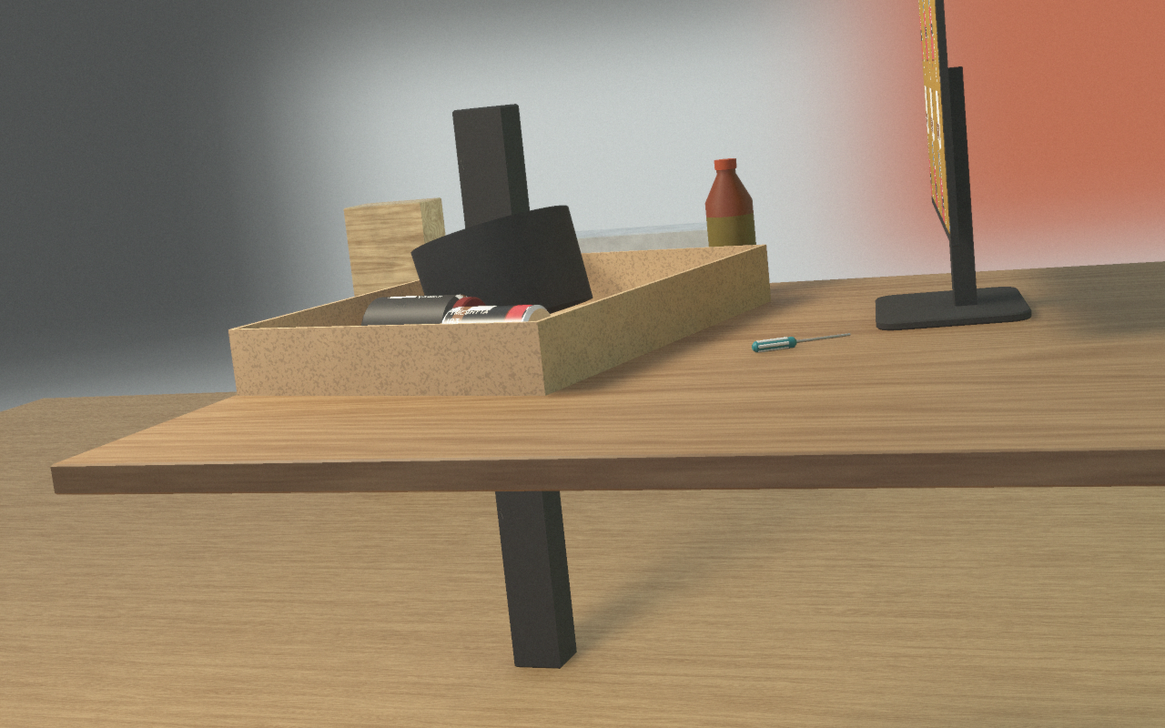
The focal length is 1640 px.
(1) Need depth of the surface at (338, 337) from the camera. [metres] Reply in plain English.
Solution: It's 1.76 m away.
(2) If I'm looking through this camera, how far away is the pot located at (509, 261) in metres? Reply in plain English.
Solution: About 1.90 m.
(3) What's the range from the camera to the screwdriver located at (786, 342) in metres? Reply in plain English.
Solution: Approximately 1.77 m.
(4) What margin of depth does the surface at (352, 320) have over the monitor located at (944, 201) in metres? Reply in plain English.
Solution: Close to 0.29 m.
